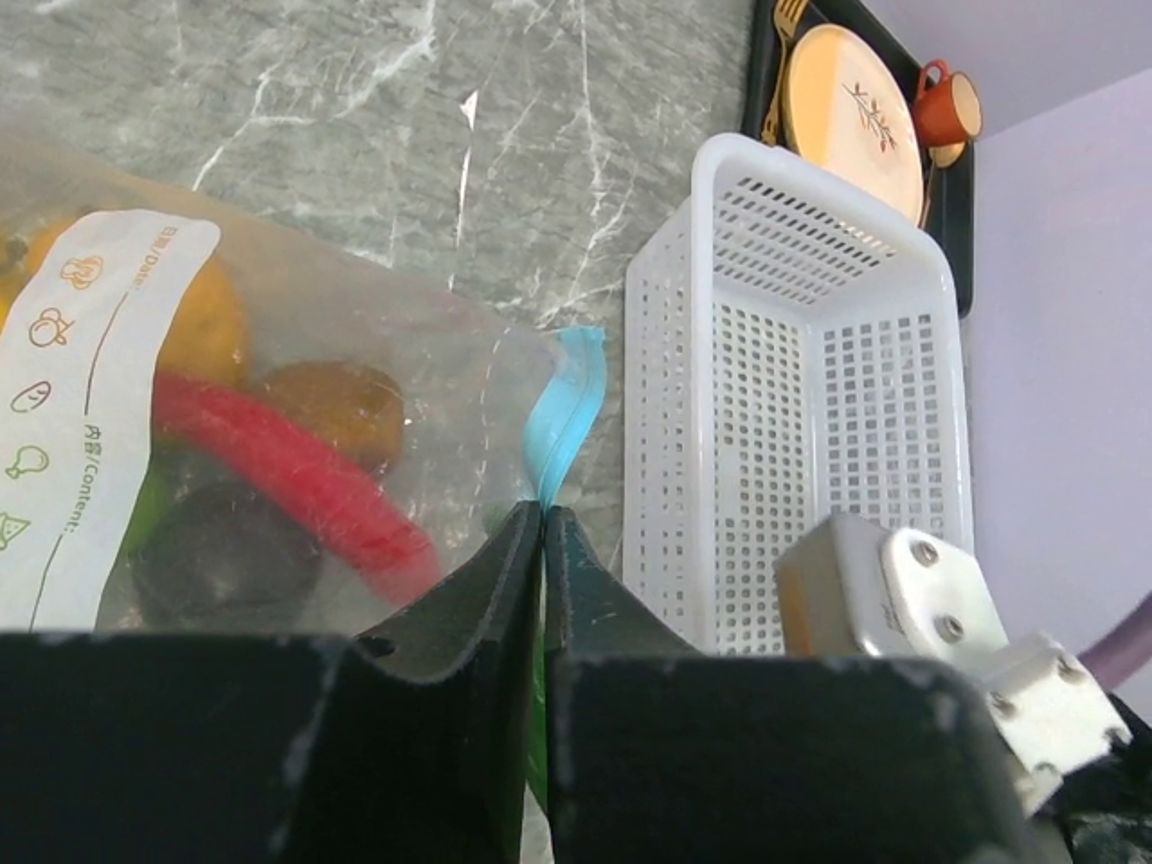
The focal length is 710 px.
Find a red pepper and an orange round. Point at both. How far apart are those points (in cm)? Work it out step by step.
Red pepper: at (317, 486), depth ~ 27.8 cm
Orange round: at (206, 346), depth ~ 28.3 cm
Gap across the image ~ 7.4 cm
Depth gap = 28.3 - 27.8 = 0.5 cm
Distance = sqrt(gap across the image**2 + depth gap**2) = sqrt(7.4**2 + 0.5**2) = 7.4 cm
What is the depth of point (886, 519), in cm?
50.6
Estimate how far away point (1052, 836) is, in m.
0.175
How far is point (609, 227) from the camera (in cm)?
45.4
